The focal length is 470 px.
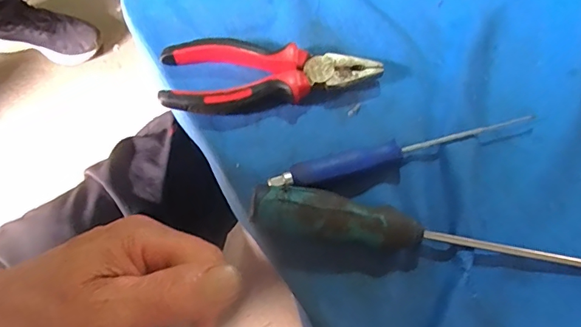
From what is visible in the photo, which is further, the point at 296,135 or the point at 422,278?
the point at 296,135

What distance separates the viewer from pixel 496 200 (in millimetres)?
322

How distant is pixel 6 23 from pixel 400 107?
949 mm

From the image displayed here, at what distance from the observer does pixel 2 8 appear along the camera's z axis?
3.084 ft

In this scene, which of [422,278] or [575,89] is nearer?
[422,278]

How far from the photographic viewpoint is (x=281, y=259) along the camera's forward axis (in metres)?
0.293

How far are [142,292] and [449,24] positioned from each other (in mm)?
298

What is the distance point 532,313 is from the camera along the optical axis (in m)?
0.294

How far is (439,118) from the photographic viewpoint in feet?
1.103

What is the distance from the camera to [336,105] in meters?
0.342

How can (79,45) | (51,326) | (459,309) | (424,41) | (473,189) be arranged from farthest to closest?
(79,45) → (424,41) → (473,189) → (459,309) → (51,326)

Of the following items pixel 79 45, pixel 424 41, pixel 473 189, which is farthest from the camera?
pixel 79 45

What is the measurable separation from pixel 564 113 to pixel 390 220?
0.528 feet

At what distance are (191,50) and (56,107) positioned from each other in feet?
2.780

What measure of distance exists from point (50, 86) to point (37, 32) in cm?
12.3

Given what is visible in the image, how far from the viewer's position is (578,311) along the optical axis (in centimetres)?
29.4

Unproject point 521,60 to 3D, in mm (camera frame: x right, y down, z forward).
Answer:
(174, -78, 353)

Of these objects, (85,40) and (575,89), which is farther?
(85,40)

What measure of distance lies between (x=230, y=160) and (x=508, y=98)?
206mm

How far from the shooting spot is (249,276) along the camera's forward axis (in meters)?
0.908

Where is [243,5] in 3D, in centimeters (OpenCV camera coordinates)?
(-3.8, -12.7, 37.5)

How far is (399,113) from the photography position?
0.341 metres

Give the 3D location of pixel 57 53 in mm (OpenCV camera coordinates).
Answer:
(-524, -246, 1051)
